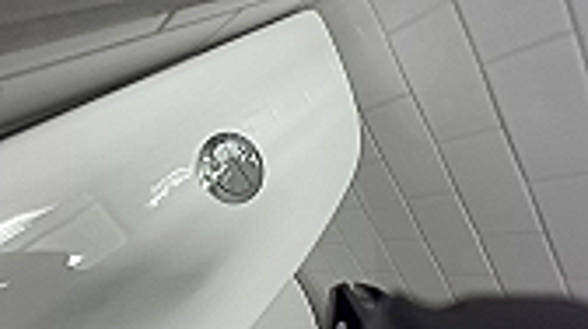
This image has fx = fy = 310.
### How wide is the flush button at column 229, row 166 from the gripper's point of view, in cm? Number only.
5.8

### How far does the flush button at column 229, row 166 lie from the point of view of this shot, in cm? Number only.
25.6

